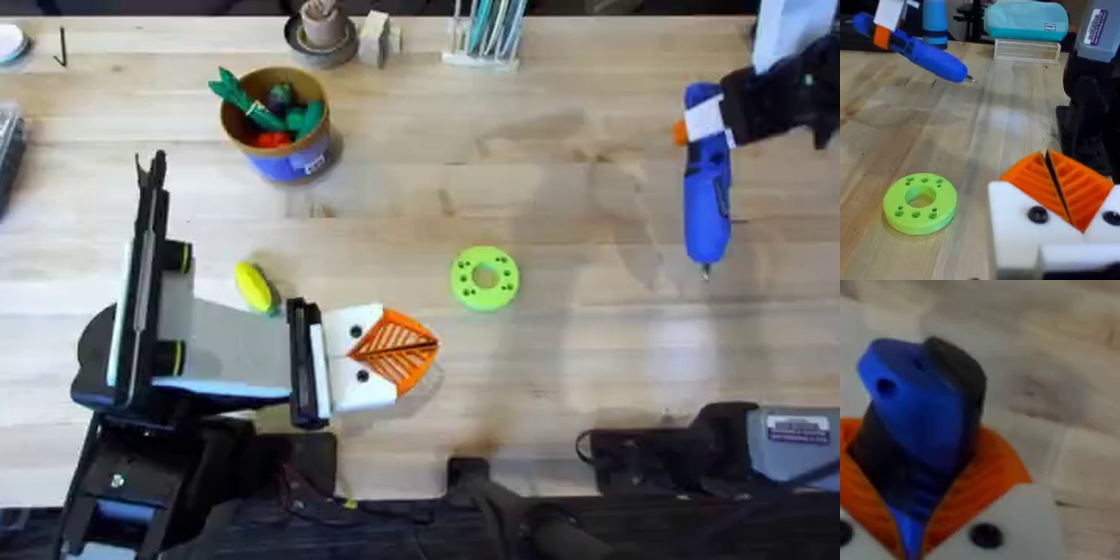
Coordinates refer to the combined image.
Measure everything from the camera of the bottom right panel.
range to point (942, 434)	17 centimeters
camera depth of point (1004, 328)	33 centimeters
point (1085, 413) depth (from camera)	35 centimeters
